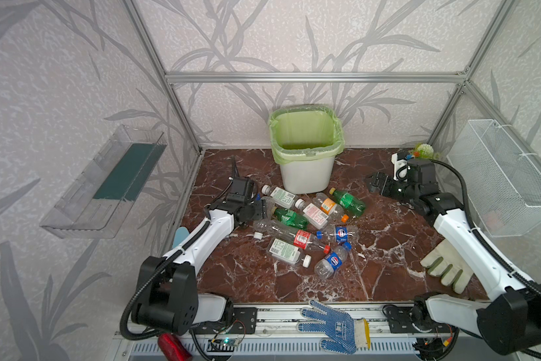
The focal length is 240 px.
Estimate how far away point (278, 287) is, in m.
0.818
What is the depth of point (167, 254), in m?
0.456
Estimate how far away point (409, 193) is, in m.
0.657
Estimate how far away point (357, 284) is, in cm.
82.7
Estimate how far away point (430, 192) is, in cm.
61.1
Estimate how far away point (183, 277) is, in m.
0.418
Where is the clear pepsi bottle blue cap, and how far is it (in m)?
(332, 262), 0.819 m
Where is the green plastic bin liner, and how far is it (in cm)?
(296, 132), 105.3 cm
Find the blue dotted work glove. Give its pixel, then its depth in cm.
(345, 333), 72.4 cm
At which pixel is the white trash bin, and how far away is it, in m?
(303, 177), 1.011 m
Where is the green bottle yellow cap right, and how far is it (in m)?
(355, 206), 0.965 m
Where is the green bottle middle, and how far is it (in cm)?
(290, 217), 94.2 cm
